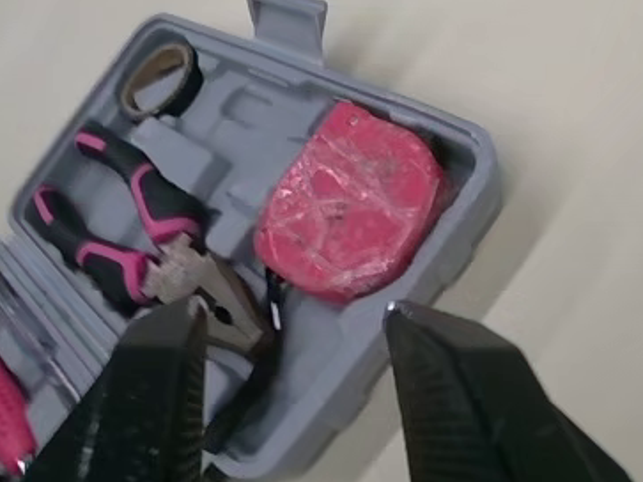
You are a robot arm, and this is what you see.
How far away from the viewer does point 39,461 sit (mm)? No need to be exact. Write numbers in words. sixty-two millimetres
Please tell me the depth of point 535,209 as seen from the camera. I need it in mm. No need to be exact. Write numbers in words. two hundred one millimetres
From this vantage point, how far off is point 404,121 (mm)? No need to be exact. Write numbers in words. two hundred eighteen millimetres
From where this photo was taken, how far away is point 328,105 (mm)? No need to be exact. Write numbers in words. two hundred forty-three millimetres
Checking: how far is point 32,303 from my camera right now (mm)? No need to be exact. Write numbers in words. two hundred seventy-five millimetres
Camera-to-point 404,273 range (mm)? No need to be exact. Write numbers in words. one hundred ninety-five millimetres
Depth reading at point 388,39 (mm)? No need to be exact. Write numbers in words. two hundred sixty-one millimetres
